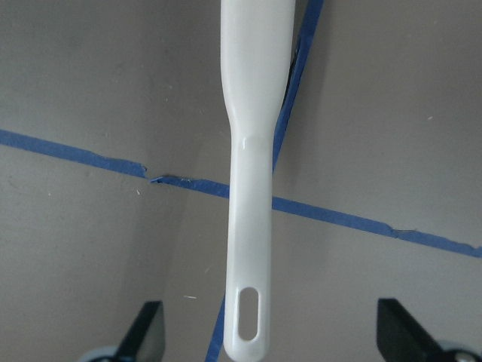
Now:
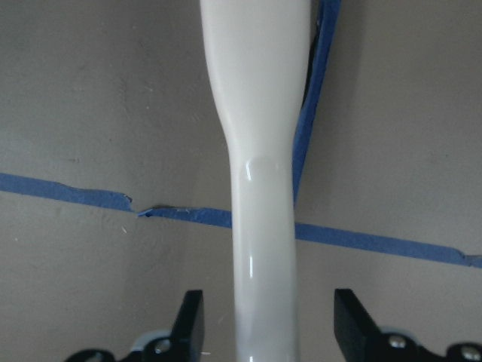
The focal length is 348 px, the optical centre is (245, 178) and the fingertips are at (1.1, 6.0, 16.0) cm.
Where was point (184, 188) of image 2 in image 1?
[188, 163]
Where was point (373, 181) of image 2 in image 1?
[329, 168]
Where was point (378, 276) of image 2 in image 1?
[329, 241]
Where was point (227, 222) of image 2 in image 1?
[219, 191]
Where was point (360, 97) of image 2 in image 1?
[323, 106]
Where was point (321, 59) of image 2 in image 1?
[296, 77]
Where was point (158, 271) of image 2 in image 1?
[161, 227]
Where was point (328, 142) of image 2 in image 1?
[298, 137]
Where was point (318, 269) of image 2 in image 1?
[285, 233]
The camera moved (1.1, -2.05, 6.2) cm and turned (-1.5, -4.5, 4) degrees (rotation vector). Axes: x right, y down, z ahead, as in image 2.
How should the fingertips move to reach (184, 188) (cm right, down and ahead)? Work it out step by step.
Match in image 1: (188, 163)
Lens distortion: small
Without the rotation = (188, 163) rotated by (1.5, 4.5, -4) degrees = (214, 157)
Disparity in y = 157 - 188 = -31 px
Pixels from centre = 157 - 178 = -21 px
Depth = (focal length × move down - pixels from centre × move ahead) / disparity = (348 × (-2.05) - (-21) × 6.2) / (-31) = (-713.4 - (-130.2)) / (-31) = -583.2 / (-31) = 18.8 cm
Right of the camera = (x - centre x) × depth / focal length = (184 - 245) × 18.8 / 348 = -3.3 cm
Down from the camera = (y - centre y) × depth / focal length = (188 - 178) × 18.8 / 348 = 0.5 cm
Offset = (right, down, depth) - fingertips = (-3.3, 0.5, 18.8) - (1.1, 6.0, 16.0) = (-4.4, -5.5, 2.8) cm
If I closed now, would that point be between the fingertips? no
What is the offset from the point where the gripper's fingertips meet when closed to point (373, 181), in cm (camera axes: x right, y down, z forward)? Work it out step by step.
Match in image 1: (329, 168)
Lens distortion: small
Without the rotation = (329, 168) rotated by (1.5, 4.5, -4) degrees = (357, 152)
Disparity in y = 152 - 181 = -29 px
Pixels from centre = 152 - 178 = -26 px
Depth = (focal length × move down - pixels from centre × move ahead) / disparity = (348 × (-2.05) - (-26) × 6.2) / (-29) = (-713.4 - (-161.2)) / (-29) = -552.2 / (-29) = 19.0 cm
Right of the camera = (x - centre x) × depth / focal length = (373 - 245) × 19.0 / 348 = 7.0 cm
Down from the camera = (y - centre y) × depth / focal length = (181 - 178) × 19.0 / 348 = 0.2 cm
Offset = (right, down, depth) - fingertips = (7.0, 0.2, 19.0) - (1.1, 6.0, 16.0) = (5.9, -5.8, 3.0) cm
If I closed now, would that point be between the fingertips? no
